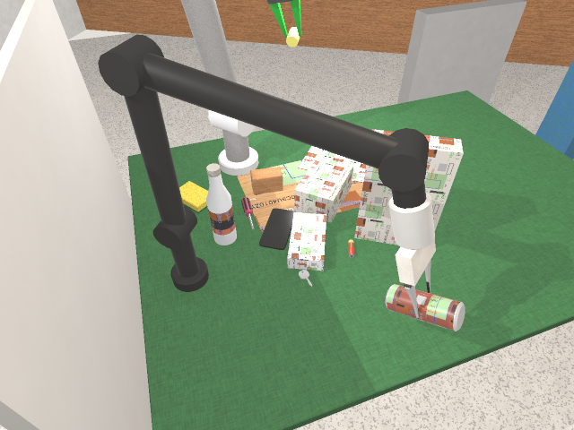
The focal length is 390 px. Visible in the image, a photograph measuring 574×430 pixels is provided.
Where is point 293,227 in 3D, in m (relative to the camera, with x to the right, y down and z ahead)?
(0.017, 0.031, 0.996)

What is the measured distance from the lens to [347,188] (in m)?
1.129

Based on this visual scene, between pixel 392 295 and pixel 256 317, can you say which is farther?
pixel 256 317

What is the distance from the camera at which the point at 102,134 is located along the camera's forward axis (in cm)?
119.9

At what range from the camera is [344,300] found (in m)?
0.882

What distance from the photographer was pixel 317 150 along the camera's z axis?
1315mm

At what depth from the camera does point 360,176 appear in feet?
3.967

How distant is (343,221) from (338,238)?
66 millimetres

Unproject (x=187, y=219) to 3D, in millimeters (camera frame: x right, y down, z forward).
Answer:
(-205, 8, 799)

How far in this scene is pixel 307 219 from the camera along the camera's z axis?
1015 millimetres

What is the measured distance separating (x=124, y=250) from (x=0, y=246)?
685mm

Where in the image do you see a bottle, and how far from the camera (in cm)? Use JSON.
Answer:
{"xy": [220, 208], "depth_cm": 91.7}

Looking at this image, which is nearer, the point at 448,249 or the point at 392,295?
the point at 392,295

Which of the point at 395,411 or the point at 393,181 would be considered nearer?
the point at 393,181

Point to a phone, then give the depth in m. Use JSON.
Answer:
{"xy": [277, 229], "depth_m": 1.033}

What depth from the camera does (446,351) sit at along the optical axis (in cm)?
79.1

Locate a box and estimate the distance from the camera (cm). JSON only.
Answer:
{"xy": [324, 187], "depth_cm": 104.4}

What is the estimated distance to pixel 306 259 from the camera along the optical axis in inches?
36.16

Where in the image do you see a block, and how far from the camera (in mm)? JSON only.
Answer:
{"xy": [266, 180], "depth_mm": 1122}

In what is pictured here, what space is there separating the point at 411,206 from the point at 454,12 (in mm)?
2328

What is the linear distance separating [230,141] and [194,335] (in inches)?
23.06
